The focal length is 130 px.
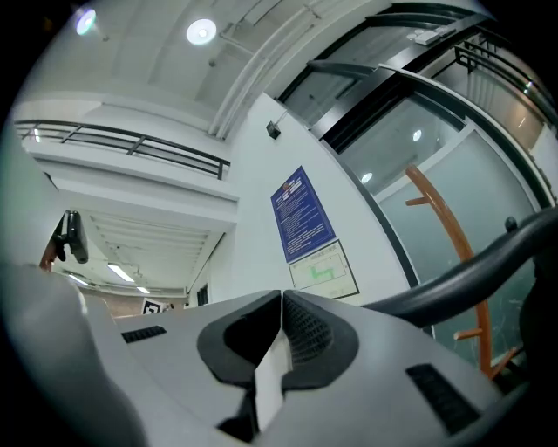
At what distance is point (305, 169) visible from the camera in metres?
0.680

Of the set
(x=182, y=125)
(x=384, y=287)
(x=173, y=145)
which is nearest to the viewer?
(x=384, y=287)

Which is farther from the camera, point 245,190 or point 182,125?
point 182,125

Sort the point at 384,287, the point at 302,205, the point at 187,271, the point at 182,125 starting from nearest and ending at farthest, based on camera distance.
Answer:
1. the point at 384,287
2. the point at 302,205
3. the point at 182,125
4. the point at 187,271

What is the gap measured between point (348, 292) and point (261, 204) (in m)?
0.799

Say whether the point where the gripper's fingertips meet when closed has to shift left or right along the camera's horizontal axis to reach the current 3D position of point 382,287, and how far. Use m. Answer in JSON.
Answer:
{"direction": "right", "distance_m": 0.322}

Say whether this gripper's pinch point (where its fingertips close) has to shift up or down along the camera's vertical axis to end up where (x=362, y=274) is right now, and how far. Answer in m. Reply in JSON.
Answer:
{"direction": "down", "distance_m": 0.114}

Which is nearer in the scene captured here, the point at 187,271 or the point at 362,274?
the point at 362,274

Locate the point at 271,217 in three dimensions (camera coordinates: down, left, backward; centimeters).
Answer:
(-5.0, 7.7, -84.5)

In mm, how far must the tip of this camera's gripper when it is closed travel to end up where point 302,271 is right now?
517

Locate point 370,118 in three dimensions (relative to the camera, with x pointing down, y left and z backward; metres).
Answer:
(-0.867, -0.698, -0.773)

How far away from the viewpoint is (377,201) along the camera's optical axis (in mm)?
700

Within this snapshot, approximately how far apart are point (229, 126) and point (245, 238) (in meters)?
2.692

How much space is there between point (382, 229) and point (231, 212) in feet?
4.368

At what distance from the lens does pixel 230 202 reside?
1422 mm

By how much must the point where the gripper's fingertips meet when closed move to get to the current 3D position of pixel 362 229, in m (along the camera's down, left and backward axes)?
(-0.041, -0.285, -0.320)

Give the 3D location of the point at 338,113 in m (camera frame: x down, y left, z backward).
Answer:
(-0.929, -0.455, -0.846)

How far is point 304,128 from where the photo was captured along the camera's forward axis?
2.471 feet

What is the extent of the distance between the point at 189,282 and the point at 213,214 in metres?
3.996

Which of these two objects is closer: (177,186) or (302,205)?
(302,205)

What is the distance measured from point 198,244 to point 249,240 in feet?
5.008

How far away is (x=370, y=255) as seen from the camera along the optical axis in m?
0.391

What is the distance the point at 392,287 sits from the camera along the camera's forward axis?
0.318m

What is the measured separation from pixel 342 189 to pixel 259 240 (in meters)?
0.636

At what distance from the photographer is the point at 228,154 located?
237.2 cm

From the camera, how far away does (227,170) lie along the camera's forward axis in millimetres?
2067

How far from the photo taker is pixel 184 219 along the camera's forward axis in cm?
107.9
